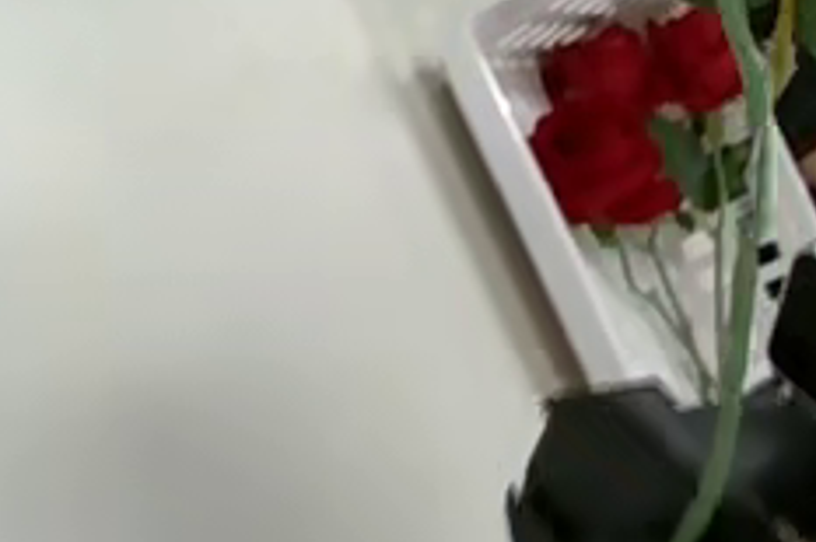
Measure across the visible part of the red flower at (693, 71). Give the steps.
Physical size ≈ 6.2 cm
Edges: (675, 17), (706, 110)
Size in pixels = √((706 - 675)² + (110 - 17)²) = 98 px
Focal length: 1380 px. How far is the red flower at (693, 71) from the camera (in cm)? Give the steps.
Depth = focal length × physical size / size in pixels = 1380 × 6.2 / 98 = 87.3 cm
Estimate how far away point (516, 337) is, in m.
0.727
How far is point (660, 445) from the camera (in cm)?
34.3
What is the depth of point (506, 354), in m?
0.706
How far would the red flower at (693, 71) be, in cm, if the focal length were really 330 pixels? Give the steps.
Depth = focal length × physical size / size in pixels = 330 × 6.2 / 98 = 20.9 cm
